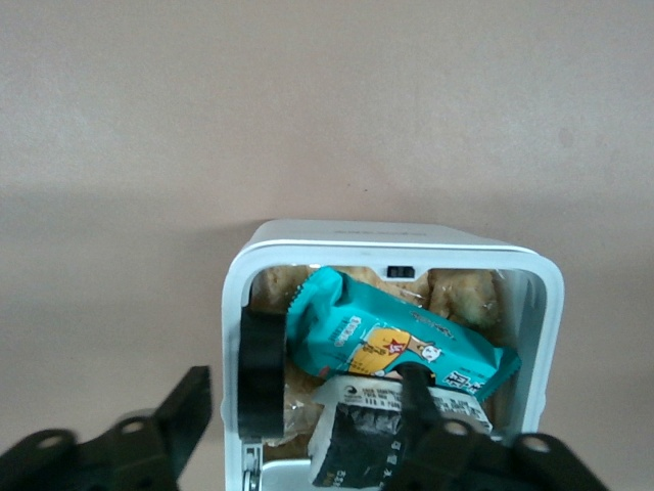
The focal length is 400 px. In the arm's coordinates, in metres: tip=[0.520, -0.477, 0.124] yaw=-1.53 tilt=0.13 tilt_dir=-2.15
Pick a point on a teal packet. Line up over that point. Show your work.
Teal packet: at (400, 344)
Going straight down, the gripper lands at: (302, 372)
Gap right in the image ≈ 0.045 m
Gap up in the image ≈ 0.016 m
Image right, in the arm's axes = (cos(yaw), sin(yaw)) = (cos(-1.53), sin(-1.53)) = (0.041, -0.999)
Image up, in the arm's axes = (-sin(yaw), cos(yaw)) = (0.999, 0.041)
Move = gap right * image right + gap up * image up = 0.045 * (0.041, -0.999) + 0.016 * (0.999, 0.041) = (0.018, -0.044) m
Target = tip + move = (0.520, -0.477) + (0.018, -0.044) = (0.538, -0.521) m
Distance to move = sqrt(0.018^2 + (-0.044)^2) = 0.048 m
Lined up already (within 0.02 m)? 0.048 >= 0.02, so no
